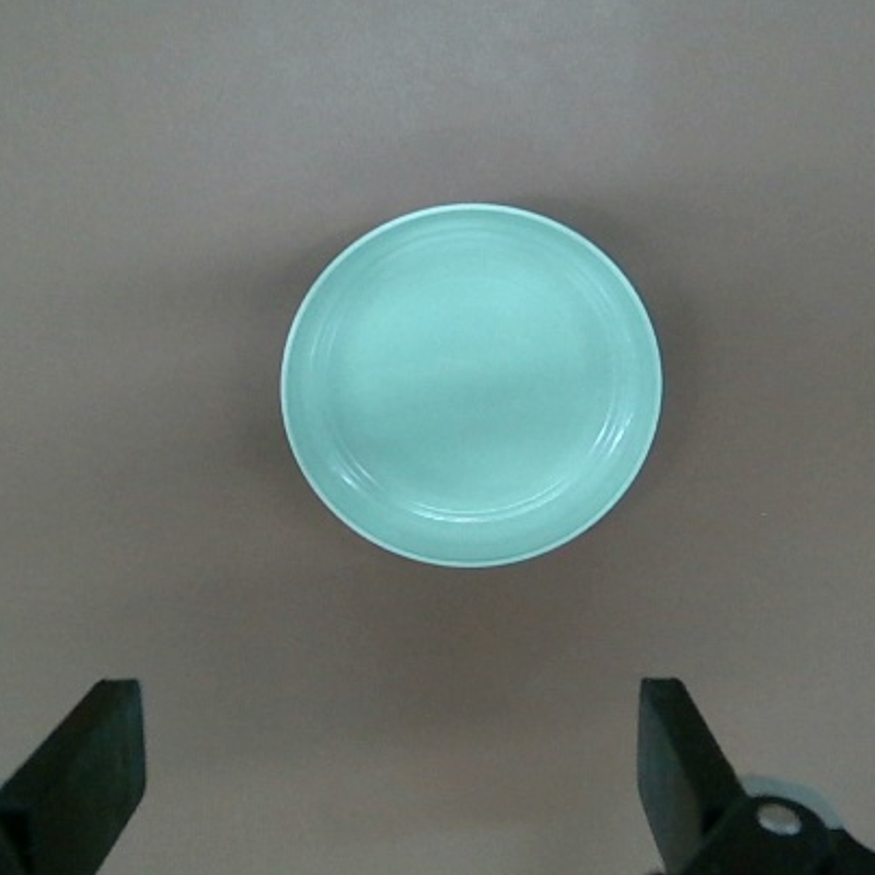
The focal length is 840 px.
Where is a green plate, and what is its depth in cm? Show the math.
Location: (471, 371)
Endpoints: (282, 385), (661, 385)
Size in pixels = 661 - 282 = 379 px
True size ≈ 19.7 cm
Distance from the camera = focal length · true size / size in pixels = 840 · 19.7 / 379 = 43.7 cm
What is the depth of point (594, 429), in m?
0.459
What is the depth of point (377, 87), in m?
0.417
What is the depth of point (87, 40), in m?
0.409
